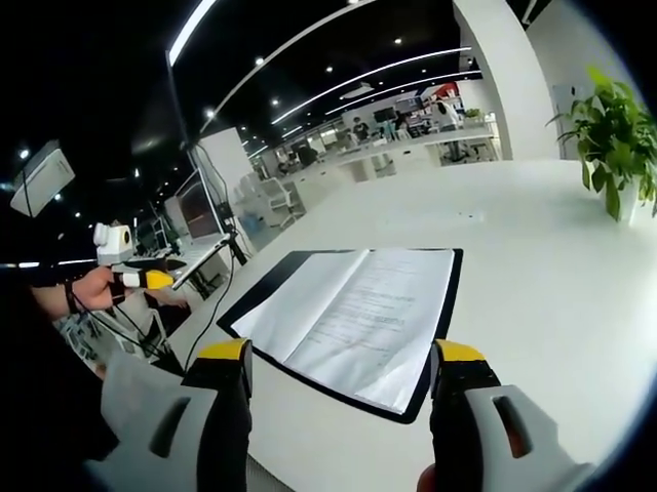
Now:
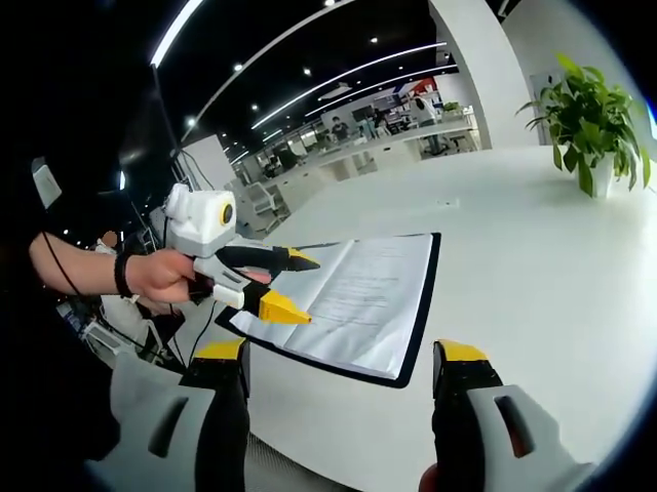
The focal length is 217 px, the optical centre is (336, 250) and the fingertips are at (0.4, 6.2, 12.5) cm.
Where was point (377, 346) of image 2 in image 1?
[385, 378]
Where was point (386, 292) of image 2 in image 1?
[400, 314]
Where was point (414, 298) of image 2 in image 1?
[430, 324]
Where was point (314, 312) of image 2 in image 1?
[320, 328]
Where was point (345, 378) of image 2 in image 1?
[349, 407]
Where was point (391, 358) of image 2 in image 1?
[399, 391]
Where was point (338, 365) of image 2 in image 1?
[342, 392]
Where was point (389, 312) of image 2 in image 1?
[401, 337]
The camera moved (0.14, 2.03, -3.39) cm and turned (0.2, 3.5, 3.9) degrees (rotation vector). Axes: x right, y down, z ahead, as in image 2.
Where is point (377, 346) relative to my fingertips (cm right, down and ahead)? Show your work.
Same point in image 1: (385, 378)
Lens distortion: too large to triangulate
Depth by eye: about 24.3 cm
Right of the camera: about 4.9 cm
Down from the camera: about 11.8 cm
From the fingertips = (right, down, depth) - fingertips = (4.9, 11.8, 24.3) - (0.4, 6.2, 12.5) = (4.5, 5.6, 11.8) cm
If I closed now, would that point be between the fingertips? no
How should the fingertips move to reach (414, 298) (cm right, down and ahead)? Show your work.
Same point in image 1: (430, 324)
Lens distortion: too large to triangulate
Depth by eye: about 29.4 cm
Right of the camera: about 11.1 cm
Down from the camera: about 7.0 cm
From the fingertips = (right, down, depth) - fingertips = (11.1, 7.0, 29.4) - (0.4, 6.2, 12.5) = (10.7, 0.8, 16.9) cm
If I closed now, would that point be between the fingertips? no
